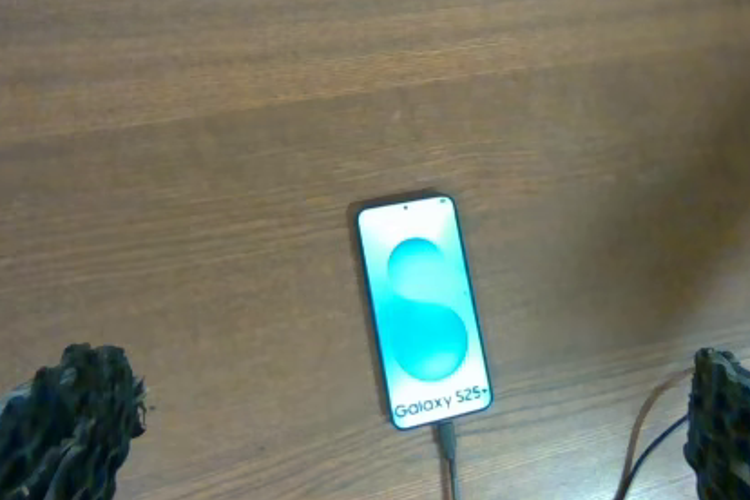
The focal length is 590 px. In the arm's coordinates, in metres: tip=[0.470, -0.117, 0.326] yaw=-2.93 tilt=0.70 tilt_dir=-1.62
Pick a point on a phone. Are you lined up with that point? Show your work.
Phone: at (424, 308)
Where the gripper would land if it went straight down: (319, 325)
Offset right in the image ≈ 0.073 m
Offset up in the image ≈ 0.012 m
Image right, in the arm's axes = (cos(yaw), sin(yaw)) = (cos(-2.93), sin(-2.93)) = (-0.978, -0.210)
Image up, in the arm's axes = (-sin(yaw), cos(yaw)) = (0.210, -0.978)
Move = offset right × image right + offset up × image up = 0.073 × (-0.978, -0.210) + 0.012 × (0.210, -0.978) = (-0.069, -0.027) m
New position = tip + move = (0.470, -0.117) + (-0.069, -0.027) = (0.401, -0.144) m
Length of the move = √((-0.069)² + (-0.027)²) = 0.074 m
Lined up (within 0.02 m)? 0.074 ≥ 0.02, so no
